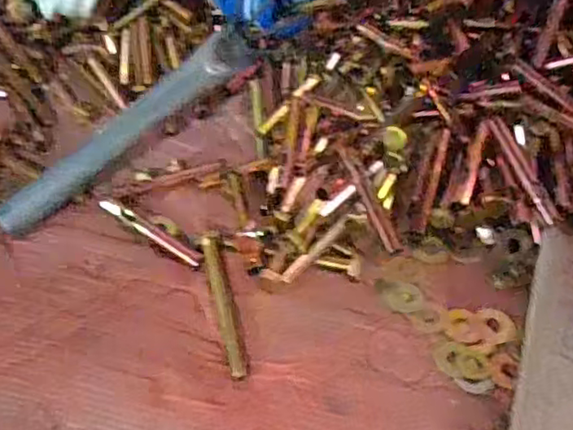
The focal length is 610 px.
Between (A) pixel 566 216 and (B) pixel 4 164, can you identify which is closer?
(A) pixel 566 216

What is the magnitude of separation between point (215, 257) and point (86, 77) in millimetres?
241

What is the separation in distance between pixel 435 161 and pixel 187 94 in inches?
7.52

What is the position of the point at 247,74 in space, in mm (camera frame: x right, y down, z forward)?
(-34, -124, 535)

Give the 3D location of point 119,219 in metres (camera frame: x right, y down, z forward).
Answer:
(-0.112, 0.003, 0.406)

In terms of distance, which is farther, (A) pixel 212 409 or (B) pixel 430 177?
(B) pixel 430 177

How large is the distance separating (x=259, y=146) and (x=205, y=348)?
0.192 meters

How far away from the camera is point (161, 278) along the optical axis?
37.8cm

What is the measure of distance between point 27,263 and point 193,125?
0.181m

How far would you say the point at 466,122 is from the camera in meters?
0.441

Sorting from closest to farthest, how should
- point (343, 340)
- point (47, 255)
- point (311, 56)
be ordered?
point (343, 340) → point (47, 255) → point (311, 56)

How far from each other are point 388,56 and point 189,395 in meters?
0.310

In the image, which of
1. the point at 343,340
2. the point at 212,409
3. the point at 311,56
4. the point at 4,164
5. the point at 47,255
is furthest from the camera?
the point at 311,56

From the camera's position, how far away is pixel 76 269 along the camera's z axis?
1.242 ft

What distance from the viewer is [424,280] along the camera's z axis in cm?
39.0

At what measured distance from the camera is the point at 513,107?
0.425 metres

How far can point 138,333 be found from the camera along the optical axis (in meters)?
0.351

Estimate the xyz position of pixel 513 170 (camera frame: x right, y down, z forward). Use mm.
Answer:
(152, -30, 405)

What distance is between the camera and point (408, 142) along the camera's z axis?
425 millimetres

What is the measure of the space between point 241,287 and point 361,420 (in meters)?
0.110

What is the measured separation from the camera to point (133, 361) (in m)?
0.337

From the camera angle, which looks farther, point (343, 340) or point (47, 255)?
point (47, 255)

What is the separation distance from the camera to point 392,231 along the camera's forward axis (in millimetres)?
390
